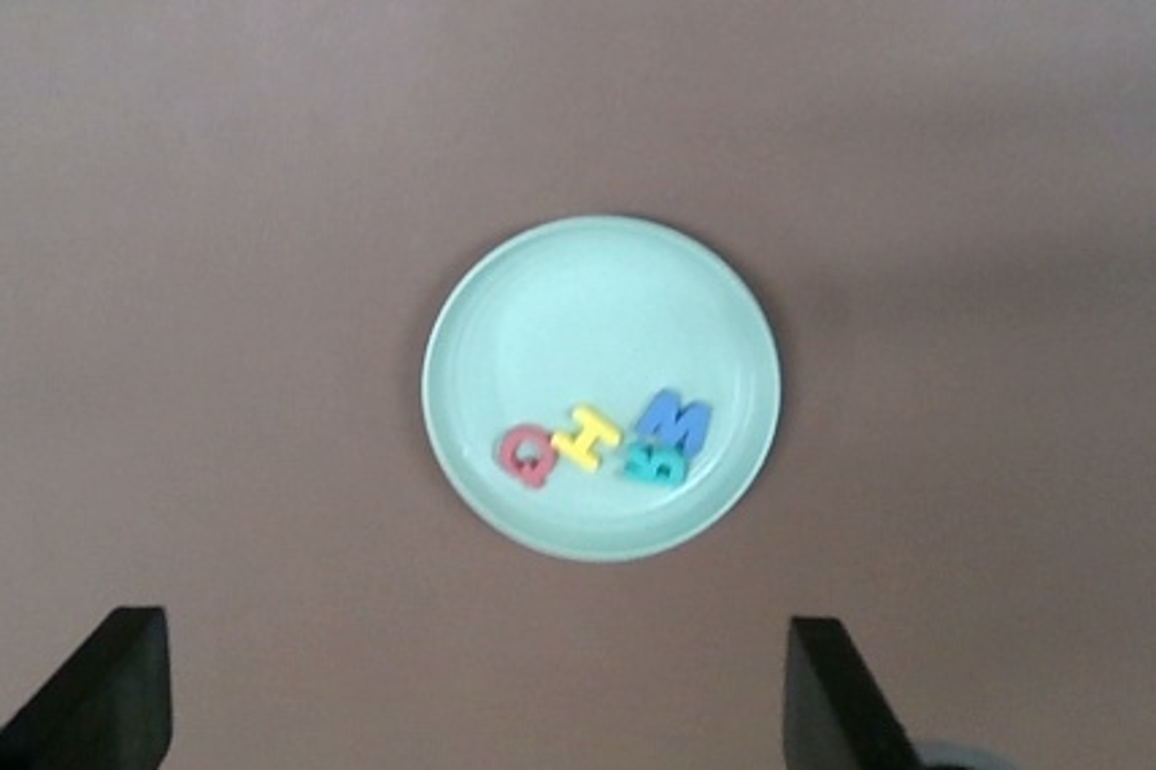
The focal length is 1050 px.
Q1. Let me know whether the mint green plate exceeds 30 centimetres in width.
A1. No

